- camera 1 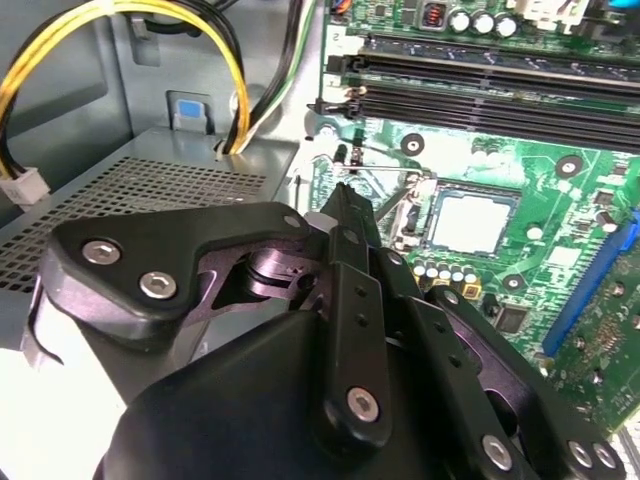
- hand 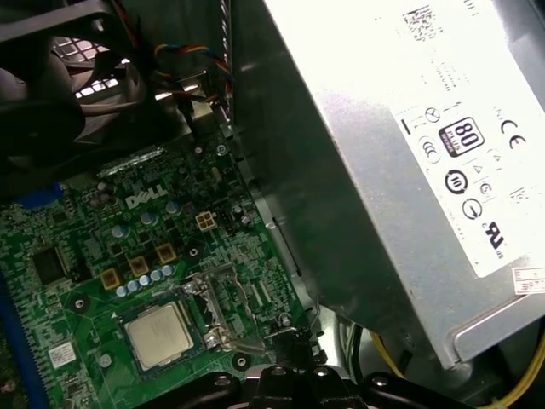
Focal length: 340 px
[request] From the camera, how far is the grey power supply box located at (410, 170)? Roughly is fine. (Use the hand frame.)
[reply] 9 centimetres.
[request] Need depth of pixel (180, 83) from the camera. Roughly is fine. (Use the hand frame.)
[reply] 19 centimetres.
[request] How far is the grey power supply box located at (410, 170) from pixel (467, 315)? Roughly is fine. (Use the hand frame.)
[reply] 4 centimetres.
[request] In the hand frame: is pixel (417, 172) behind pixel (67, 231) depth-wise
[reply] No.
